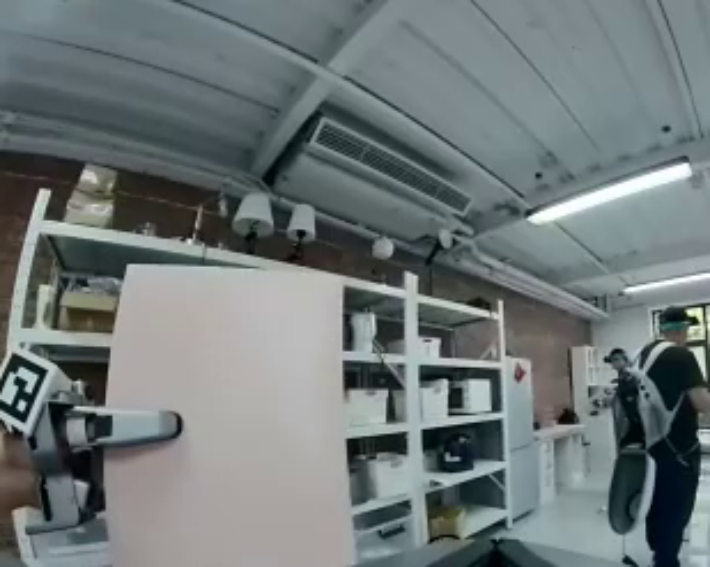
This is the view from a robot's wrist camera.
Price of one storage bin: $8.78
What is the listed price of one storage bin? One storage bin is listed at $8.78.
I want to know how far the spot at pixel column 410, row 414 is from the camera. Answer in a sentence. As far as I can tell, the spot at pixel column 410, row 414 is 203 cm from the camera.
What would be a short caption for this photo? Workshop with white storage shelves
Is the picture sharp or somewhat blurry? It is somewhat blurry, with little fine detail visible.
Taking depth into account, what's the distance between the spot at pixel column 515, row 175 and the spot at pixel column 469, row 253? Answer in a sentence. Between the spot at pixel column 515, row 175 and the spot at pixel column 469, row 253, the distance is 92 cm.
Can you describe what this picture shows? It shows a room with white metal shelves holding bins and lamps, a large pale pink panel in front of them, a gripper with a black-and-white marker on the left, and people on the right.
